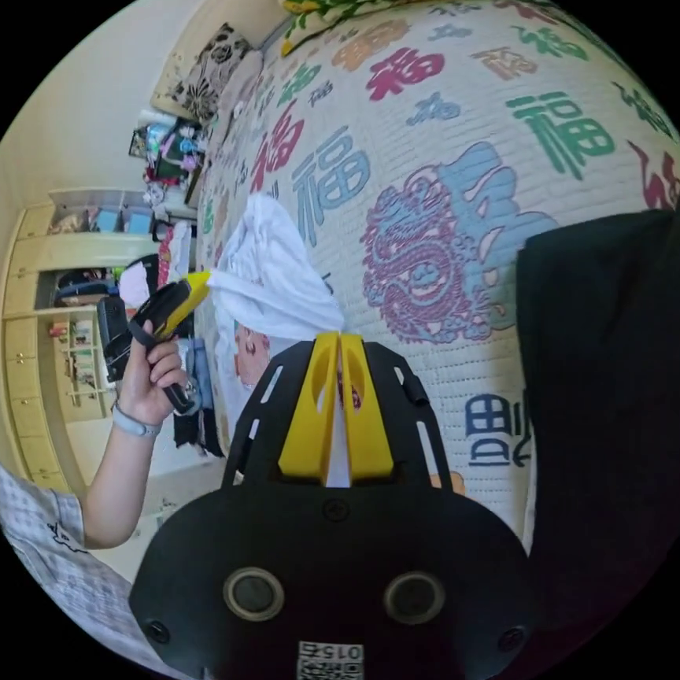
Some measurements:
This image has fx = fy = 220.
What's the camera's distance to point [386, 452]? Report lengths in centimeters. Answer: About 6.2 centimeters.
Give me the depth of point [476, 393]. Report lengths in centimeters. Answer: About 13.8 centimeters.
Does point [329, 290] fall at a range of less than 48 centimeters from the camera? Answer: Yes.
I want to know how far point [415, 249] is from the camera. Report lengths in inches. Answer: About 6.3 inches.
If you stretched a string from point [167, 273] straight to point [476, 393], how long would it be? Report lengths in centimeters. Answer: About 174.3 centimeters.
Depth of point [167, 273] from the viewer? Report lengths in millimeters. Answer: About 1208 millimeters.
